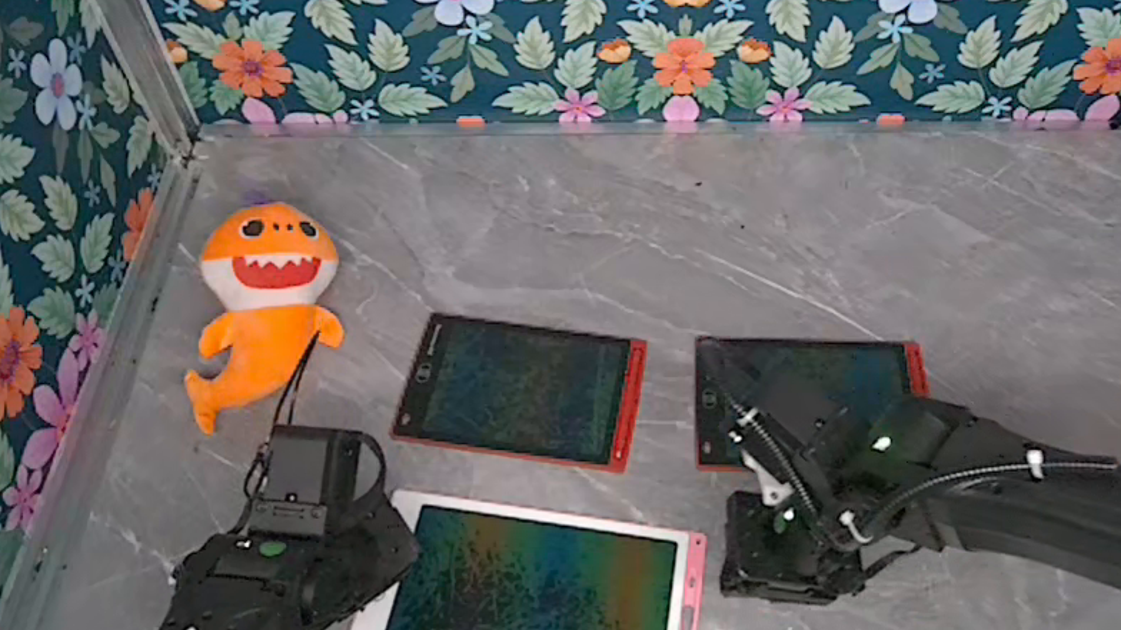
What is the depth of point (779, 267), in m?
1.106
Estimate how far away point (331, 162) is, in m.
1.209
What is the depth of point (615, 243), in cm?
112.9
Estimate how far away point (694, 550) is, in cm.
90.8
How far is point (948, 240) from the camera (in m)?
1.133
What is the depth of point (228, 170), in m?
1.212
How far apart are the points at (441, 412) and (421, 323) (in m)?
0.107
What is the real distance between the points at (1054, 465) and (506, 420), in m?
0.559
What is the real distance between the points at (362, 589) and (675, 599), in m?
0.265
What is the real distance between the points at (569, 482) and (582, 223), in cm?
30.2
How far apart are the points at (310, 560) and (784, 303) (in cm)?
58.3
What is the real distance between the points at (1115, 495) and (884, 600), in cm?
40.6
